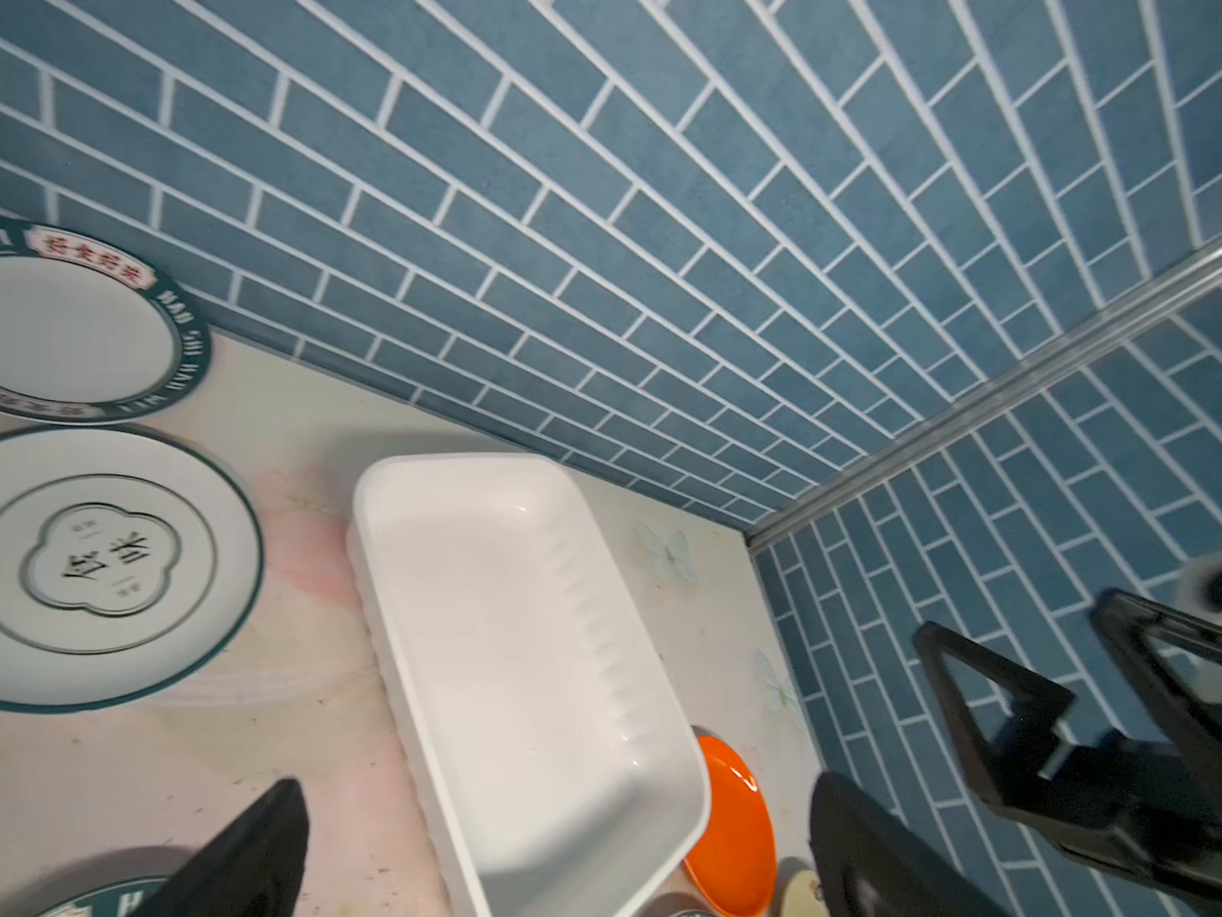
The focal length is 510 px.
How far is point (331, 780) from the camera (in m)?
0.350
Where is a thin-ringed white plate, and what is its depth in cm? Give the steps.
Location: (64, 558)
Opposite edges: (62, 428), (62, 711)
Apparent size = 711 - 428 = 283 px
Physical size ≈ 17.6 cm
Depth = focal length × physical size / apparent size = 510 × 17.6 / 283 = 31.7 cm
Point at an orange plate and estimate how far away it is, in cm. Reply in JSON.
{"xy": [731, 861], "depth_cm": 51.6}
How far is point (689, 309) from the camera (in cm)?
53.5
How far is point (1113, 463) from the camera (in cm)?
59.3
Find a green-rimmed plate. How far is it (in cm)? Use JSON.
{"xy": [13, 310], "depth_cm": 36.7}
